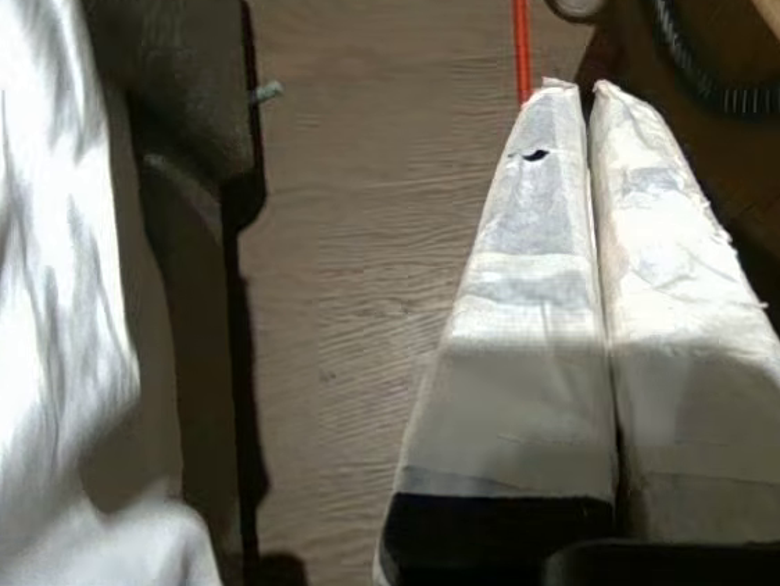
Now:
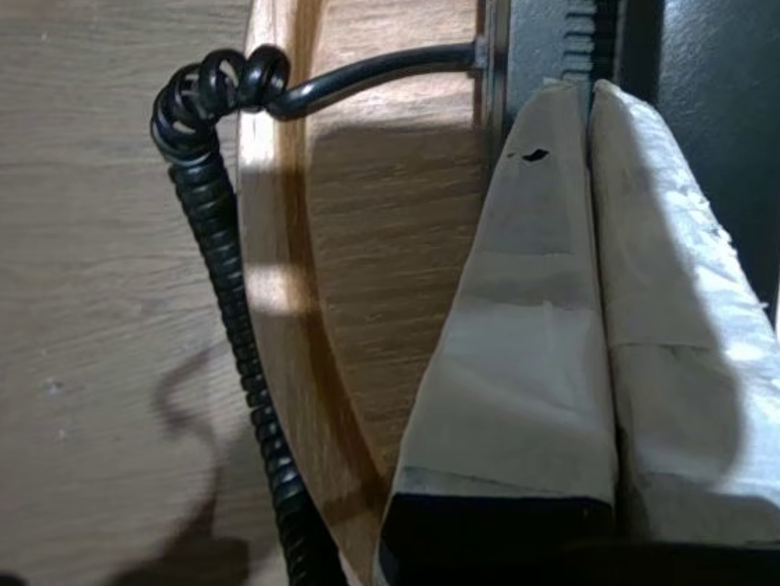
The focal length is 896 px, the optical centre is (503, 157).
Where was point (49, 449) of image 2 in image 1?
[323, 434]
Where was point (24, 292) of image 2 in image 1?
[305, 293]
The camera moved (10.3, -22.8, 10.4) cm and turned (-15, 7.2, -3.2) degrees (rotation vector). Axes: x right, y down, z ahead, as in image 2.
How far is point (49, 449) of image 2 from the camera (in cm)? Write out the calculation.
Same point in image 1: (323, 434)
Lens distortion: small
With the camera's turn undone = (323, 434) rotated by (15, -7.2, 3.2) degrees = (204, 183)
Shift in y = 183 - 449 = -266 px
Pixels from centre = 183 - 157 = 26 px
Depth = (focal length * move down - pixels from centre * move ahead) / shift = (896 * (-22.8) - 26 * 10.4) / (-266) = (-20428.8 - 270.4) / (-266) = -20699.2 / (-266) = 77.8 cm
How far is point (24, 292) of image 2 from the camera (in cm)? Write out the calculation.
Same point in image 1: (305, 293)
Lens distortion: small
With the camera's turn undone = (305, 293) rotated by (15, -7.2, 3.2) degrees = (182, 43)
Shift in y = 43 - 292 = -249 px
Pixels from centre = 43 - 157 = -114 px
Depth = (focal length * move down - pixels from centre * move ahead) / shift = (896 * (-22.8) - (-114) * 10.4) / (-249) = (-20428.8 - (-1185.6)) / (-249) = -19243.2 / (-249) = 77.3 cm
